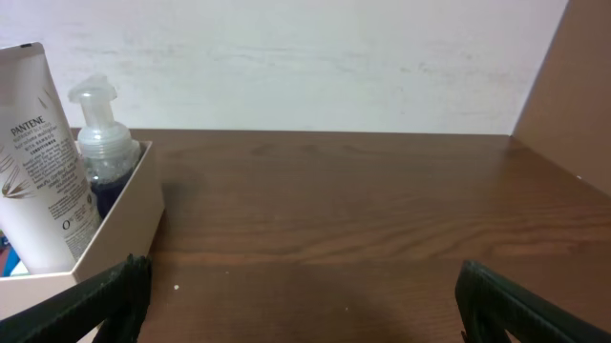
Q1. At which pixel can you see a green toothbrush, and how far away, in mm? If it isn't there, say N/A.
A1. N/A

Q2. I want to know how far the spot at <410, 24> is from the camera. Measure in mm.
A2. 546 mm, roughly.

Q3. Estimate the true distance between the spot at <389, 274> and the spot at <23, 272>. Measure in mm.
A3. Looks like 336 mm.

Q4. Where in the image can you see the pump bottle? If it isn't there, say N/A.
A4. <103, 143>

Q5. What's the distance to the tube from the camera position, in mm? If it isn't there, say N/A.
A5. Somewhere near 182 mm.

